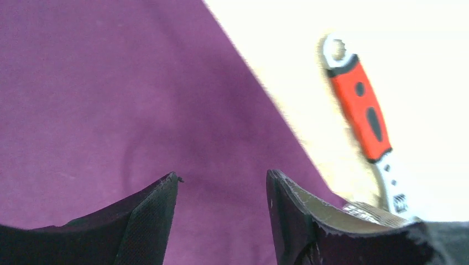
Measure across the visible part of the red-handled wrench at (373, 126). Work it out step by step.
Actual size ~ 3.0 cm
Edge pixels: (355, 134), (384, 122)
Size in the image = sqrt((384 - 355)**2 + (134 - 122)**2) = 31 px
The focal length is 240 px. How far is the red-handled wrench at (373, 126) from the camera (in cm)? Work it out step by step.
Distance from the camera = focal length * actual size / size in the image = 240 * 3.0 / 31 = 23.2 cm
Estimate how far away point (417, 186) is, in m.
0.280
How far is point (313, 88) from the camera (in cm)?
21.8
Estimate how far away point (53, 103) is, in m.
0.157
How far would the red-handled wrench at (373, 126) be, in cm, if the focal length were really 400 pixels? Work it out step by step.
Distance from the camera = focal length * actual size / size in the image = 400 * 3.0 / 31 = 38.7 cm
